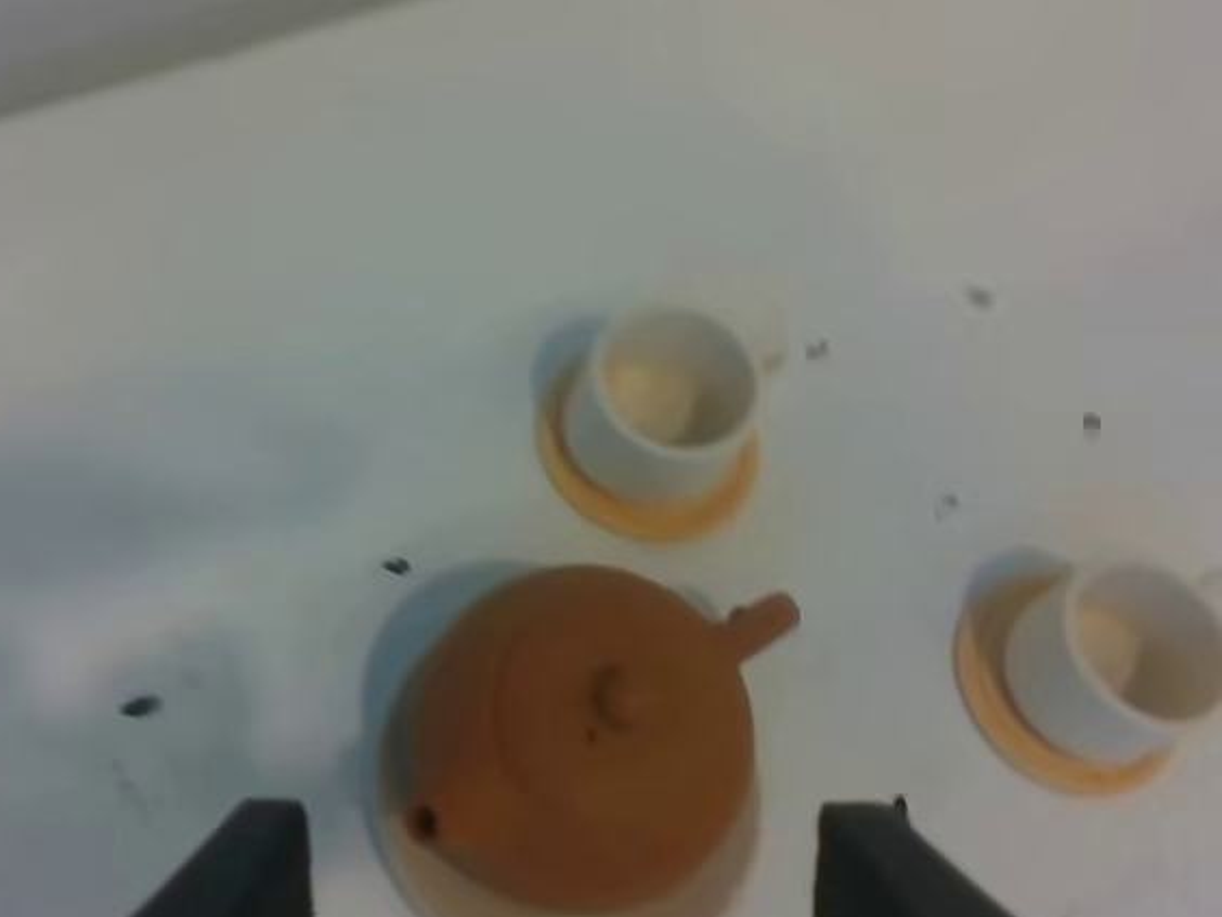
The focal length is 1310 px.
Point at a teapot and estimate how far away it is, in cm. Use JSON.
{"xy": [594, 746], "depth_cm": 30.2}
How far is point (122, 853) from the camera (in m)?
0.339
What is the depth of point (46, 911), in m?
0.329
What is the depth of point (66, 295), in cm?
40.9
